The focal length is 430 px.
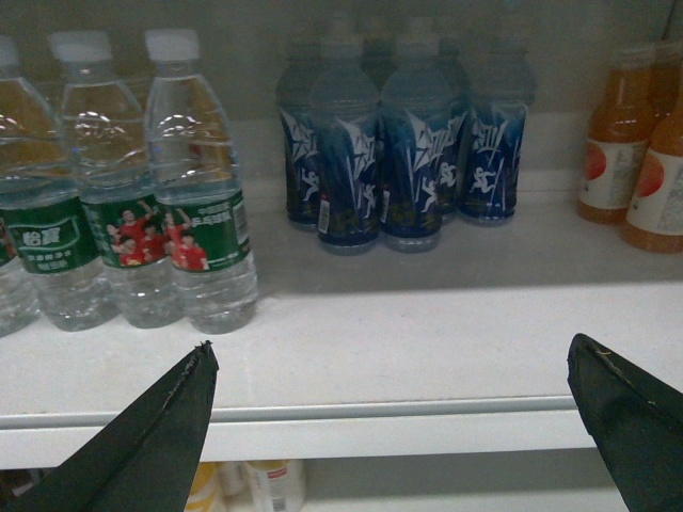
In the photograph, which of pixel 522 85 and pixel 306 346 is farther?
pixel 522 85

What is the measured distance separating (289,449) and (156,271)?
0.17 metres

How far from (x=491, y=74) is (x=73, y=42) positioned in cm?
37.7

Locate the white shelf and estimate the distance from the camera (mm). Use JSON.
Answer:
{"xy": [427, 353], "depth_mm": 332}

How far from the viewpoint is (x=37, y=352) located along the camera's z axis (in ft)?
1.12

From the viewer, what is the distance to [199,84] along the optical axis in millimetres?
284

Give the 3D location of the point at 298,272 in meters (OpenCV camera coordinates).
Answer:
(-0.057, 0.006, 0.443)

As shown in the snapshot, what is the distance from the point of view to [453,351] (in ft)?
1.10

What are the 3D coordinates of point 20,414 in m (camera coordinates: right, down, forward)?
(-0.224, 0.100, 0.287)

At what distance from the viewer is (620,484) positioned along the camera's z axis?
3.36 inches

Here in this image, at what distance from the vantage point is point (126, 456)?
66 mm

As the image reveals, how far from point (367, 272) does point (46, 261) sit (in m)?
0.28

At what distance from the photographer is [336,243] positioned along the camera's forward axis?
465 mm

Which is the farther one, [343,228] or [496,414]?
[343,228]

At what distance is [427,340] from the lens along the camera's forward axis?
1.131 ft

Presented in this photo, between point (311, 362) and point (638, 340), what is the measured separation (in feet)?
0.86

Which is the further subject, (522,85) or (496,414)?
(522,85)

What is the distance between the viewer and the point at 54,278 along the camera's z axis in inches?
13.09
